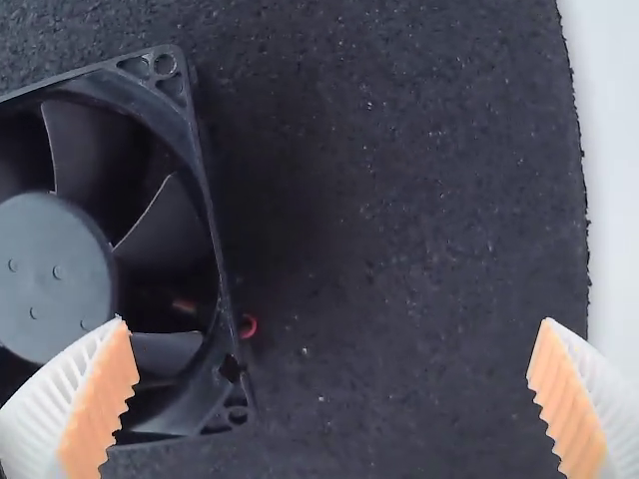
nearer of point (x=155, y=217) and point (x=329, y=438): point (x=155, y=217)
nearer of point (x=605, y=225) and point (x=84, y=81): point (x=84, y=81)
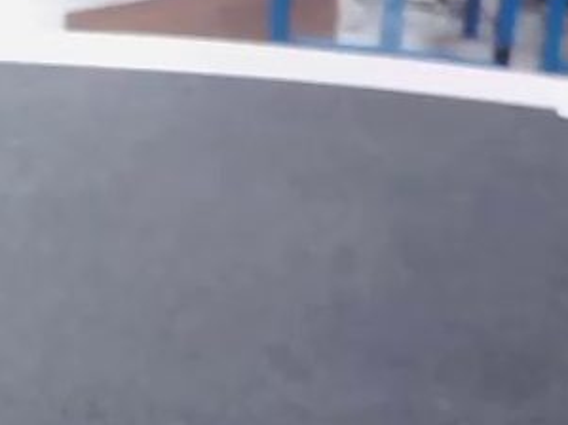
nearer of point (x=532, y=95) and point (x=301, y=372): point (x=301, y=372)
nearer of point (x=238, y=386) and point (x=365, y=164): point (x=238, y=386)
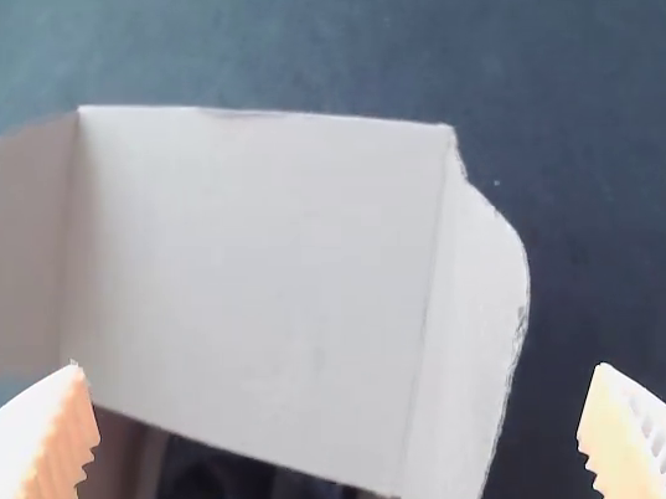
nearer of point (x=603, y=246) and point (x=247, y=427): point (x=247, y=427)
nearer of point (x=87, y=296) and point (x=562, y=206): point (x=87, y=296)
